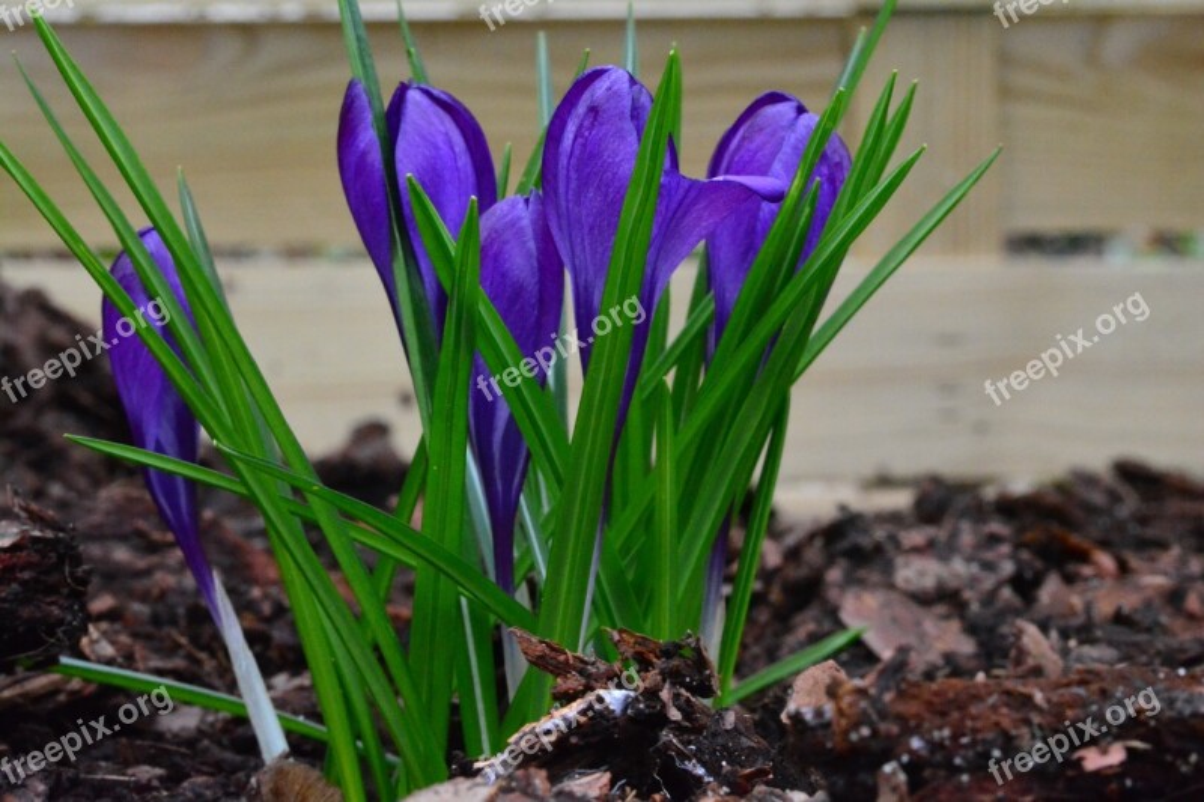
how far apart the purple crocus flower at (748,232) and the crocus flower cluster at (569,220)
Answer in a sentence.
As the crow flies, the purple crocus flower at (748,232) to the crocus flower cluster at (569,220) is 45 millimeters.
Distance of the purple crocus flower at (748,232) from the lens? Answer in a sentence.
The distance from the camera to the purple crocus flower at (748,232) is 378 millimeters.
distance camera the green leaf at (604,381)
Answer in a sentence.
Measured from the camera, the green leaf at (604,381) is 344 millimeters away.
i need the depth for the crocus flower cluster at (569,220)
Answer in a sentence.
The range from the camera to the crocus flower cluster at (569,220) is 348 millimeters.
